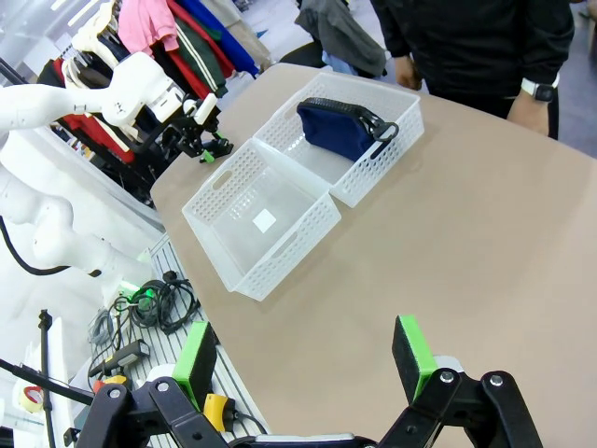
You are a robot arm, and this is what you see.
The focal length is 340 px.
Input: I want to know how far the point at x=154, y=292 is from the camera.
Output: 92.9 cm
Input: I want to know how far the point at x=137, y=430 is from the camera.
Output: 8.8 cm
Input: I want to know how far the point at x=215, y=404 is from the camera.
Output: 58.1 cm
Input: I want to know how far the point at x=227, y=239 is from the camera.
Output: 67.1 cm
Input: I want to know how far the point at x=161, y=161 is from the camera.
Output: 315.6 cm
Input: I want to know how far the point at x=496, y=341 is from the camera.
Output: 33.0 cm
